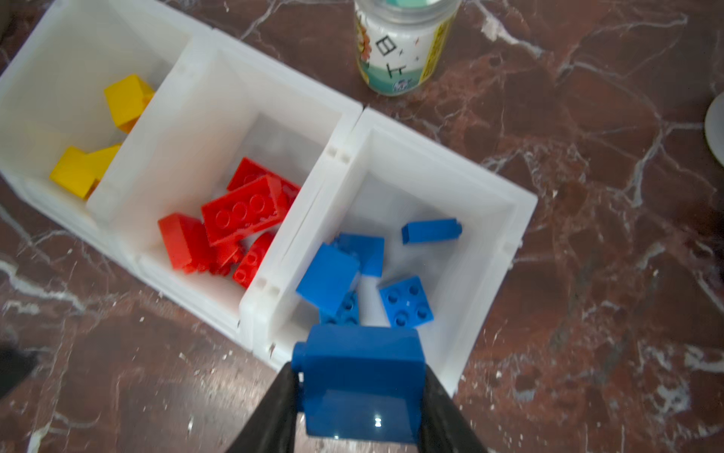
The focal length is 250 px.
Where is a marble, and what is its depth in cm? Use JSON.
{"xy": [569, 91], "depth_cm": 24.6}
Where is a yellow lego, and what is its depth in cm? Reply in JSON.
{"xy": [129, 95], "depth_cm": 22.5}
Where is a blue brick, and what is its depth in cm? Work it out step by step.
Position in the image: (405, 304)
Edges: (386, 311), (426, 297)
Apparent span = √((426 − 386)² + (311 − 297)²) = 42 px
Actual span ≈ 3.1 cm
Depth = focal length × actual span ÷ apparent span = 250 × 3.1 ÷ 42 = 18.5 cm
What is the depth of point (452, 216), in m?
0.229
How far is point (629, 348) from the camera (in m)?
0.214
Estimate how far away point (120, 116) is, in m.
0.223
